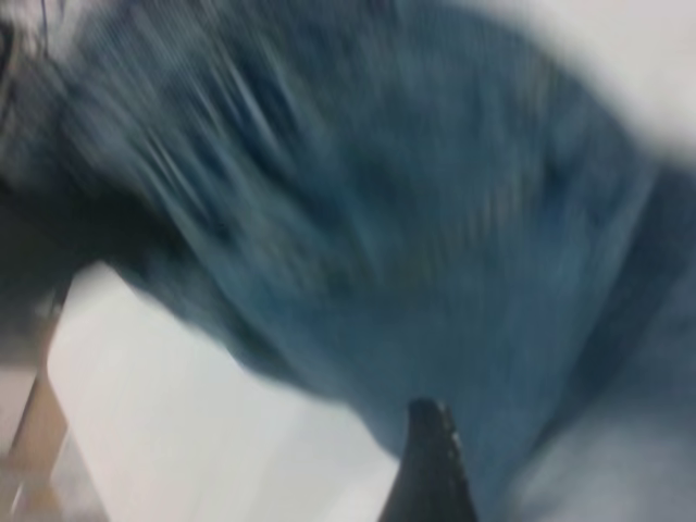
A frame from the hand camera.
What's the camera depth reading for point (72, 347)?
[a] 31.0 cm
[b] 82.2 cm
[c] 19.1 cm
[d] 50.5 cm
[b]
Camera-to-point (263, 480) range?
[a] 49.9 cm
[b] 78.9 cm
[a]
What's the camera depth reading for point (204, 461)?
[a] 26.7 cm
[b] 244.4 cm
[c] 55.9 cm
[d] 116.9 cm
[c]
